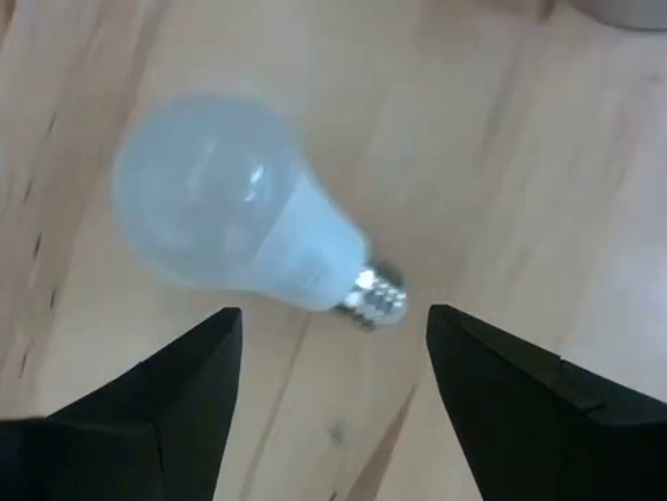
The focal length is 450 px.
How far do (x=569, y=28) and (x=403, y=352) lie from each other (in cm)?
13.9

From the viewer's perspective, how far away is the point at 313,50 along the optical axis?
168mm

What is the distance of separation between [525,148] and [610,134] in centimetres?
3.4

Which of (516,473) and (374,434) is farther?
(374,434)

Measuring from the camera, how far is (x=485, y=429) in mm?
84

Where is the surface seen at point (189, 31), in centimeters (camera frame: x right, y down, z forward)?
(-5.4, -8.1, 16.3)

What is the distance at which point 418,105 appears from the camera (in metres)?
0.173

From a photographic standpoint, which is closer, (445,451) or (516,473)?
(516,473)

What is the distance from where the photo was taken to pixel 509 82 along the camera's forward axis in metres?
0.176

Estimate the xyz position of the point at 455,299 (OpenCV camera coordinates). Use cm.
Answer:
(4.7, 1.9, 18.0)

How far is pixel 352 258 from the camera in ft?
0.525

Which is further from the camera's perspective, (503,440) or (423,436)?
(423,436)

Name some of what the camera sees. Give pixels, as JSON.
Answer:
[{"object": "lightbulb", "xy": [236, 202]}]

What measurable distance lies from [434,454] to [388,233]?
90mm

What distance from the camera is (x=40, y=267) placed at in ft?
0.535

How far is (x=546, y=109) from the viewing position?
17.8 cm

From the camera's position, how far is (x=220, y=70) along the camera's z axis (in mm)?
165

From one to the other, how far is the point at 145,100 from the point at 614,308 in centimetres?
19.9
